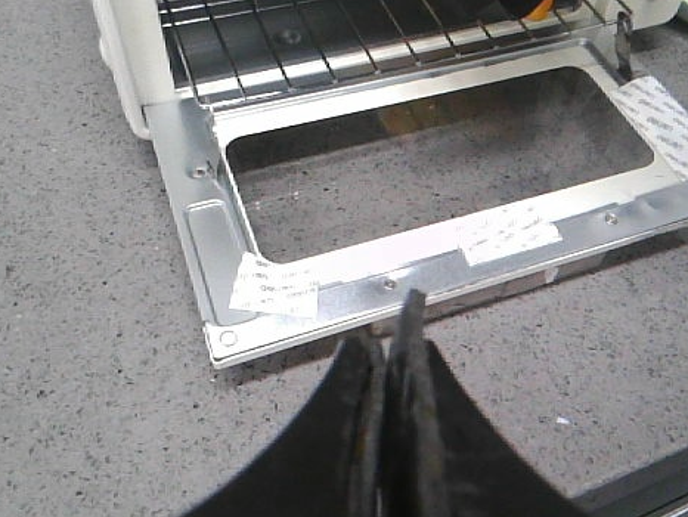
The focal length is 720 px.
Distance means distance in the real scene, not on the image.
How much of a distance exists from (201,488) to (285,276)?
9.4 cm

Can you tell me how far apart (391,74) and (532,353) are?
17.9cm

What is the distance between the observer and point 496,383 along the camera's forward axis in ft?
1.101

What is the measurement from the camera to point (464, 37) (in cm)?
43.6

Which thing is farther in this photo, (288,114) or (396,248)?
(288,114)

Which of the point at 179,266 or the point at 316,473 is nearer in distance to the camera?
the point at 316,473

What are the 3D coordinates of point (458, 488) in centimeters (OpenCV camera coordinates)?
(1.2, 2.3, 7.4)

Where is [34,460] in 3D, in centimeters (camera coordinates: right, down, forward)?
(-12.7, 8.3, 31.6)

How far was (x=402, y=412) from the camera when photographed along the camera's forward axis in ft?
0.341

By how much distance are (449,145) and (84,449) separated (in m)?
0.256

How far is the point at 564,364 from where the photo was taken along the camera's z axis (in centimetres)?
34.2

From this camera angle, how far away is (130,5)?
1.115 feet

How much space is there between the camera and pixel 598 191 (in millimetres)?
366

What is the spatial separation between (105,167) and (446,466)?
0.380 meters

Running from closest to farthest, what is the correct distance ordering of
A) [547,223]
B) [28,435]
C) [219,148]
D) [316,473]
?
[316,473]
[28,435]
[547,223]
[219,148]

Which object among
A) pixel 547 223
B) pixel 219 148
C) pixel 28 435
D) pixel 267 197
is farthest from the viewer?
pixel 267 197

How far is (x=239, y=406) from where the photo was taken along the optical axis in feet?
1.083

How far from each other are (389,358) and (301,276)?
0.670ft

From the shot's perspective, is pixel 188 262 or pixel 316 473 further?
pixel 188 262

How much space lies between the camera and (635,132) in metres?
0.394

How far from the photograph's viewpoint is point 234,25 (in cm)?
44.7

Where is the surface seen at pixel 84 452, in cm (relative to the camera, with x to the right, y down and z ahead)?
(-10.8, 8.1, 31.8)

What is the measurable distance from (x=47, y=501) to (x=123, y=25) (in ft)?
0.691
